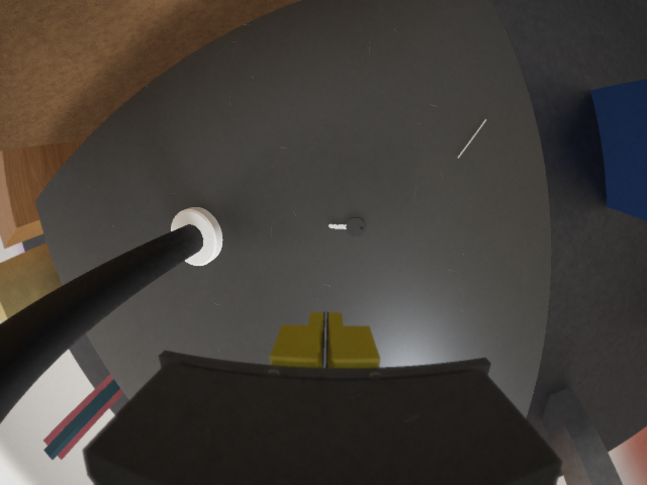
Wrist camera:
distance from the spot at pixel (x=334, y=91) to the spot at pixel (x=195, y=137) (metres): 0.209
the spot at pixel (x=564, y=122) range from camera (metres): 0.941
the spot at pixel (x=528, y=352) depth (from camera) (metres): 0.360
range to the spot at pixel (x=445, y=264) (metres): 0.345
nearest to cam (the spot at pixel (x=195, y=137)|the spot at pixel (x=617, y=347)): spot at pixel (x=195, y=137)
the spot at pixel (x=456, y=262) depth from viewpoint (metres): 0.341
straight-line distance the spot at pixel (x=456, y=262) to the spot at pixel (x=617, y=347) (metres): 2.527
the spot at pixel (x=334, y=91) z-depth (metres): 0.304
